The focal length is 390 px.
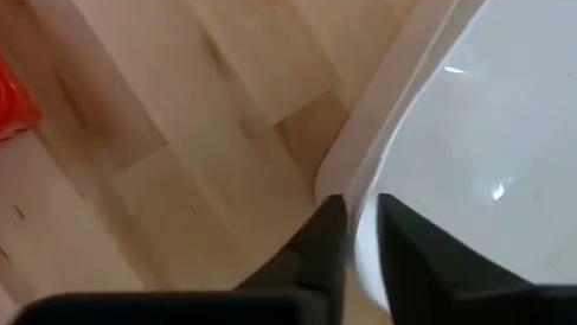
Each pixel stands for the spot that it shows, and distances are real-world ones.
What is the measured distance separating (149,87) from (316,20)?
0.281ft

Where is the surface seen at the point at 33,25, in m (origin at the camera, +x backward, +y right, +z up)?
(-0.172, -0.108, 0.059)

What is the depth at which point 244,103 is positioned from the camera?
18.5 cm

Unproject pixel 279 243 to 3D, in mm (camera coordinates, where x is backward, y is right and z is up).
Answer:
(-189, -4, -39)

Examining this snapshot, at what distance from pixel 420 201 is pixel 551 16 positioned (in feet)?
0.381

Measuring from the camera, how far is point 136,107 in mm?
179

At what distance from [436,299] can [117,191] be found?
0.153 m

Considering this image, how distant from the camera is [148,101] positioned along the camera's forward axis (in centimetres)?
17.9

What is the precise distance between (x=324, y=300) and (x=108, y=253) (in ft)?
0.495

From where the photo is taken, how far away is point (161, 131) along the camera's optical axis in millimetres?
180

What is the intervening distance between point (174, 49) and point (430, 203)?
14.2 cm

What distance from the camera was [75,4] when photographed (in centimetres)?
17.4

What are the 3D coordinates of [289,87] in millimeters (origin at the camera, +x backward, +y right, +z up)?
(-188, 1, 37)

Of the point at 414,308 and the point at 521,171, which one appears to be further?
the point at 521,171

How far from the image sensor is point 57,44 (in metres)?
0.173

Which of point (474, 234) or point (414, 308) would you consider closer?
point (414, 308)

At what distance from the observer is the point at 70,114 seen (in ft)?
0.574

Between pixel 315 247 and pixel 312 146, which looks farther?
pixel 312 146

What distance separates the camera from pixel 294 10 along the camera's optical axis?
0.188 metres

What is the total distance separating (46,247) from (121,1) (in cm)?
11.1

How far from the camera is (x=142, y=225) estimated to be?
180mm
